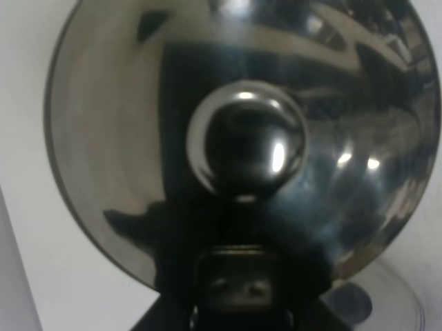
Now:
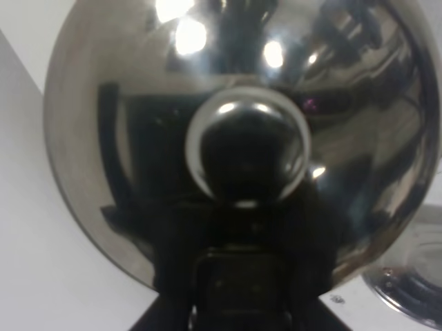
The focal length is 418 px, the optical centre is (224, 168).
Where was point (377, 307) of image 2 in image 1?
out of view
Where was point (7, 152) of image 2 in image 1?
out of view
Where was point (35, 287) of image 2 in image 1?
out of view
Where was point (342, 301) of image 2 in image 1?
out of view
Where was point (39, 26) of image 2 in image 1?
[0, 47]
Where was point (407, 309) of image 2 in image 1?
out of view
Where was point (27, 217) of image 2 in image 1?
out of view
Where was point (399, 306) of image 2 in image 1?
out of view
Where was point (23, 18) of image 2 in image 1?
out of view
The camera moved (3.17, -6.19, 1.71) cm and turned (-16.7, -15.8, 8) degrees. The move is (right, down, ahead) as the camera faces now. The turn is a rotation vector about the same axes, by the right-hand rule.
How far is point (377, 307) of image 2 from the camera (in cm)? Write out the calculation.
Match in image 1: out of view, so can't triangulate
Depth ~ 29.8 cm
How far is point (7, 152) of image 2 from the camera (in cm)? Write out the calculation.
Match in image 1: out of view, so can't triangulate
Depth ~ 36.9 cm
